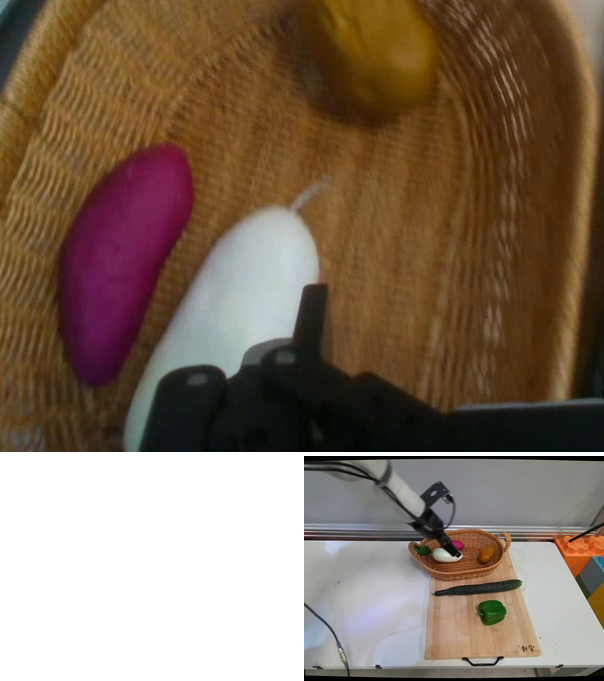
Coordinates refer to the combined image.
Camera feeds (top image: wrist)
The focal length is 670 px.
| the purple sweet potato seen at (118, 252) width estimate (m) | 0.05 |
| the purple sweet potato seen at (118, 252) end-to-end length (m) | 0.11 |
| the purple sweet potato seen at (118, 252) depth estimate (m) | 0.31 |
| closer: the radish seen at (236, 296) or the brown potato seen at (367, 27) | radish |
